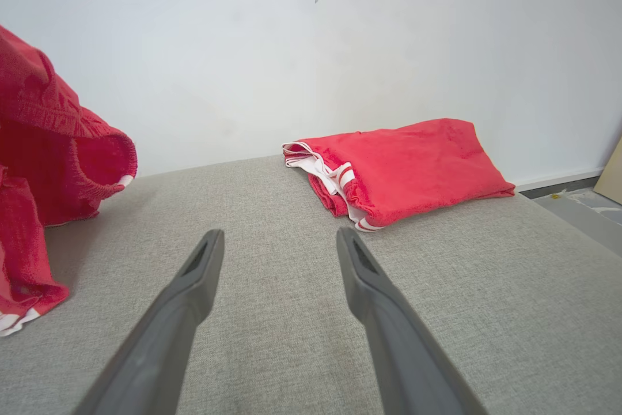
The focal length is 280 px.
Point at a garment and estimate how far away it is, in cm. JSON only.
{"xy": [388, 174], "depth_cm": 27.3}
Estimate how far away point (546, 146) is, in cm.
71.9
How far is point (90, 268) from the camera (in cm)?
23.1
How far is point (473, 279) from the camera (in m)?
0.199
